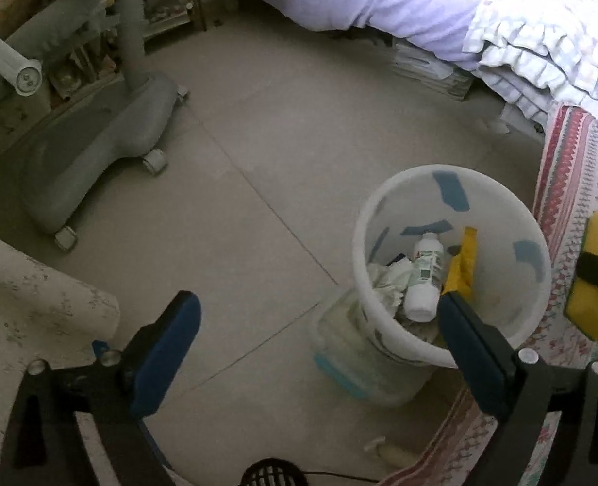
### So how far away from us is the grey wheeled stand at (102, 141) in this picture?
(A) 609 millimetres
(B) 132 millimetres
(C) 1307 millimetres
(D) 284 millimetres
A

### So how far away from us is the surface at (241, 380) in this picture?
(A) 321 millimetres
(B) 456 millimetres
B

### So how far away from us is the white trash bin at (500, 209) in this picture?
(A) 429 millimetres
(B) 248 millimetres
B

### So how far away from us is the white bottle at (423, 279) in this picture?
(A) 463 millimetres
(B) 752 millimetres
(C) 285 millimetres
C

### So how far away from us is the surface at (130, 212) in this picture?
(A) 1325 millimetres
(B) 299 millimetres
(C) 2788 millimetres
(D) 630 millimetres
D

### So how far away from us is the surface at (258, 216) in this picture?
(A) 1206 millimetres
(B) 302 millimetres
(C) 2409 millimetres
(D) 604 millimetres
D

